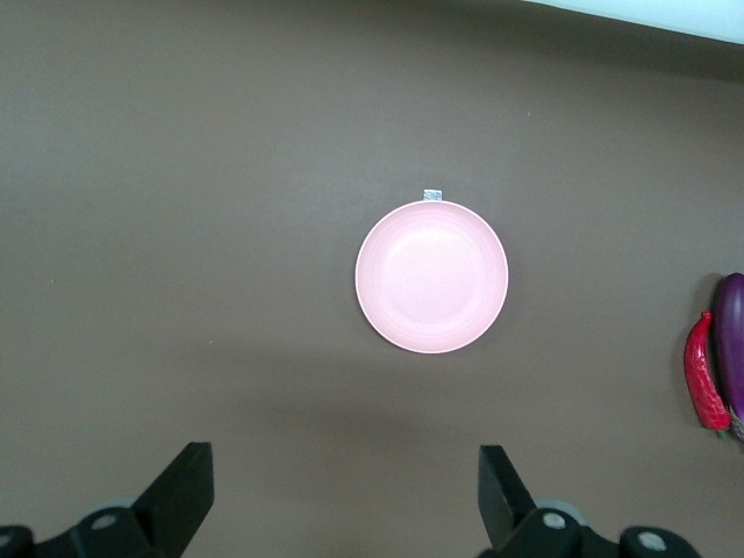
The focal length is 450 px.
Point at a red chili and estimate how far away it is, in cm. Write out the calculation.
Position in the image: (714, 415)
Endpoints: (695, 325), (714, 429)
Span in pixels = sqrt((714 - 695)**2 + (429 - 325)**2) = 106 px
Real span ~ 14.8 cm
Distance = focal length * real span / span in pixels = 450 * 14.8 / 106 = 62.8 cm
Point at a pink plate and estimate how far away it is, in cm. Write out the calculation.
Position in the image: (433, 270)
Endpoints: (356, 277), (507, 277)
Span in pixels = 507 - 356 = 151 px
Real span ~ 19.9 cm
Distance = focal length * real span / span in pixels = 450 * 19.9 / 151 = 59.3 cm
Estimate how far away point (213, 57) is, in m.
0.578
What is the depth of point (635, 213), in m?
0.609
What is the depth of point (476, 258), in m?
0.601
